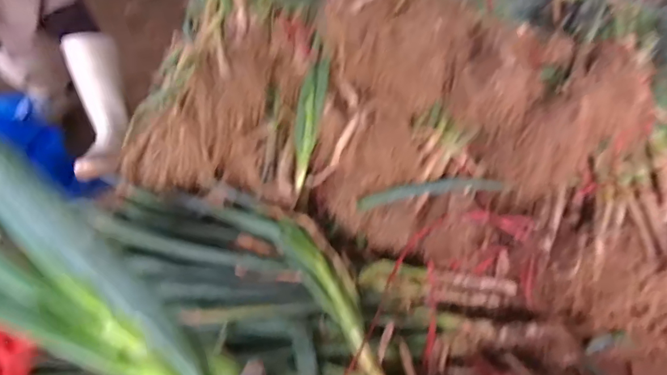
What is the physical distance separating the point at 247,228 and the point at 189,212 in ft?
0.465

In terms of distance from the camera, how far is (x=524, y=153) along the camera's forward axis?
3.065 ft

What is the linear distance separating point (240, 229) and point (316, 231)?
159 millimetres

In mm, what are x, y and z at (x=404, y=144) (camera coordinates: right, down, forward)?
(146, -90, 935)

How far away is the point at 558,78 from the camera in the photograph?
92.5 cm

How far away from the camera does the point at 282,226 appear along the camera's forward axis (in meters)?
0.883

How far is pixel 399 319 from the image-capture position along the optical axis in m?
0.825

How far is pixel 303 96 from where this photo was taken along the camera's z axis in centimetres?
98.1

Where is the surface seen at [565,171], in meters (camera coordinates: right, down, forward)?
(0.488, -0.033, 0.953)

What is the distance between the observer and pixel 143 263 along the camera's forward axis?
0.754m

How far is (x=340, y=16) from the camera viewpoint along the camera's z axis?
3.150 ft

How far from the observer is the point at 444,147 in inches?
39.69

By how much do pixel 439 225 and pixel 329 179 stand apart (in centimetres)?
25.2

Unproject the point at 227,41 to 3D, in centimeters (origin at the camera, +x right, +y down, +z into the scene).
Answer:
(-24.1, -33.2, 102.9)

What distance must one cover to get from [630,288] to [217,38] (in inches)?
39.29

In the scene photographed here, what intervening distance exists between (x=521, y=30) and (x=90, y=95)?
1074 mm

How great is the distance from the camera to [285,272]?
0.830 m

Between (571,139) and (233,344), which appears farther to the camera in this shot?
(571,139)

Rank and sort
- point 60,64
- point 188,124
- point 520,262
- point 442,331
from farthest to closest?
point 60,64
point 188,124
point 520,262
point 442,331

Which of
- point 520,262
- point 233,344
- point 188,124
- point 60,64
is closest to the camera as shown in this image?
point 233,344

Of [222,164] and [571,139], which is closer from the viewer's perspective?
[571,139]

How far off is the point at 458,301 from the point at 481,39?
564mm

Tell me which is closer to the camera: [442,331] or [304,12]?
[442,331]
